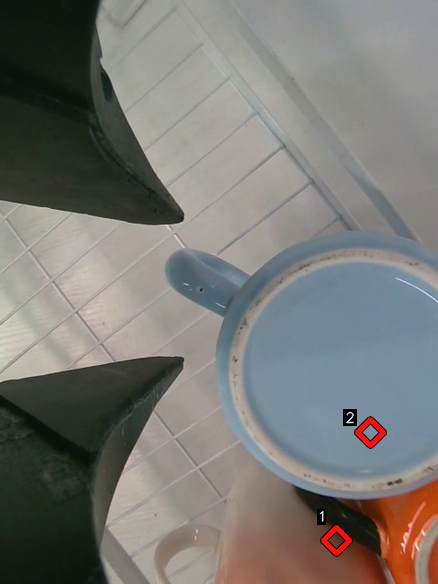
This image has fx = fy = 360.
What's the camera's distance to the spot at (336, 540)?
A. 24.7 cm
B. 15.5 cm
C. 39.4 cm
B
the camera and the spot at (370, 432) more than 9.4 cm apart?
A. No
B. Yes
B
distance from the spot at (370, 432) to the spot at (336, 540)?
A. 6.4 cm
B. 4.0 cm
A
